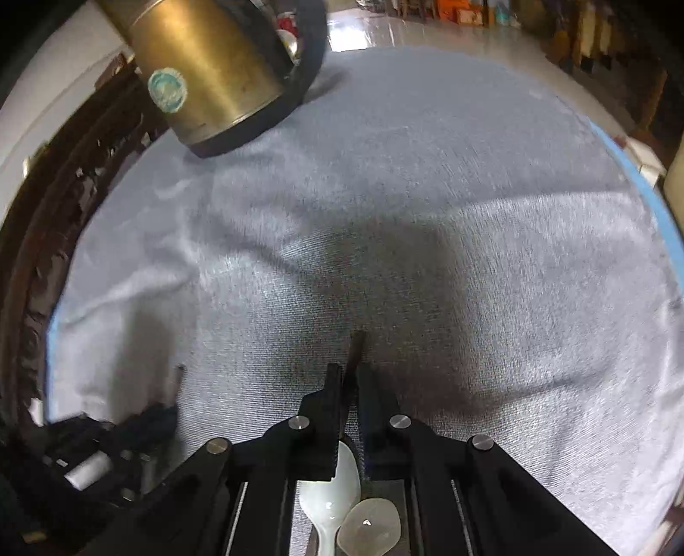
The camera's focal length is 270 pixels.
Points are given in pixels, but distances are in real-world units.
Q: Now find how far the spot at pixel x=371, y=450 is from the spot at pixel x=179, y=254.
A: 20.6 cm
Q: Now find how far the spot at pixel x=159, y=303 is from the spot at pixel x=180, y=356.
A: 5.6 cm
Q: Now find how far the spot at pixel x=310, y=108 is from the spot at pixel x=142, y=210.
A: 22.9 cm
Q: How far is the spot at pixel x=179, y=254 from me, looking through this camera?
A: 19.3 cm
